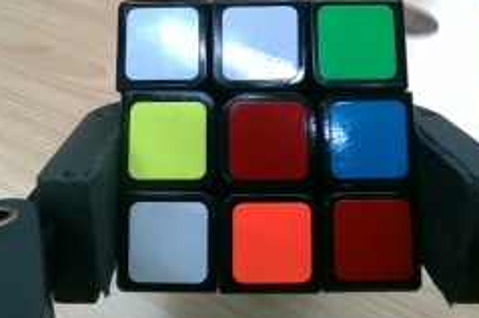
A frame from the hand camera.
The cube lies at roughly eight centimetres from the camera.
